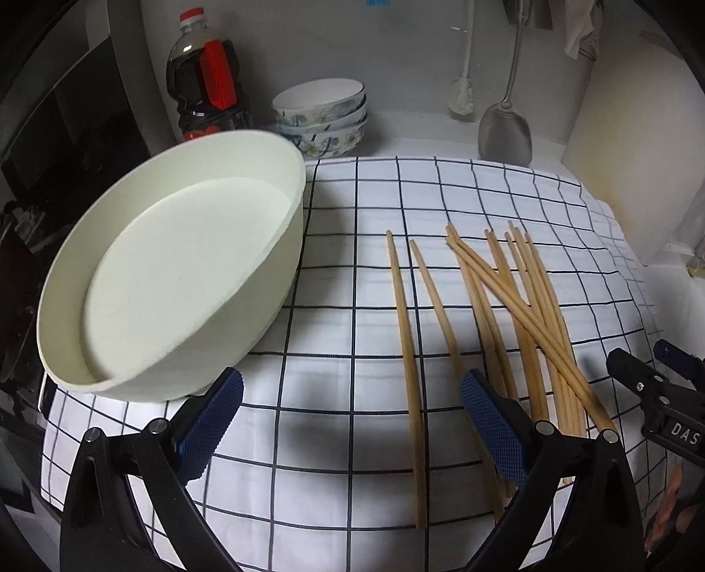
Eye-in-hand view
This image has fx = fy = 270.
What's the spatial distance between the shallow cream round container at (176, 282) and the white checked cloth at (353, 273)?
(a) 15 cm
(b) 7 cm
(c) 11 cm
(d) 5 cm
a
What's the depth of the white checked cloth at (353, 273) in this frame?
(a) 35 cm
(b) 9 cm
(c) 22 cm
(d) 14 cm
c
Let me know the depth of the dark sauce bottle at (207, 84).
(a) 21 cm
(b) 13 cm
a
